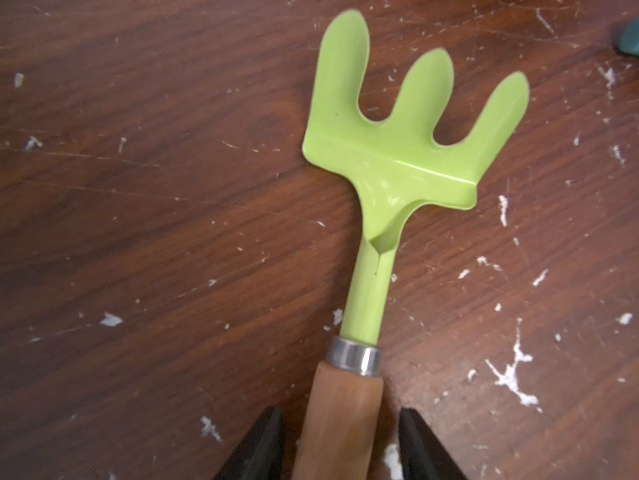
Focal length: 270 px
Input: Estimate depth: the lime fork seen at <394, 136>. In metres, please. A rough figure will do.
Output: 0.10 m
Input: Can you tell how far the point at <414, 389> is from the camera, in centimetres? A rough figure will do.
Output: 10 cm
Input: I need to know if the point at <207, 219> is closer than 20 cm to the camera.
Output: yep
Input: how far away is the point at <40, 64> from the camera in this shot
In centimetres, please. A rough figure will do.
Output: 11 cm
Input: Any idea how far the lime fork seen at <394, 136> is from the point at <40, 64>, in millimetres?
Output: 136 mm
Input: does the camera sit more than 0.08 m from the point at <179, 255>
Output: yep
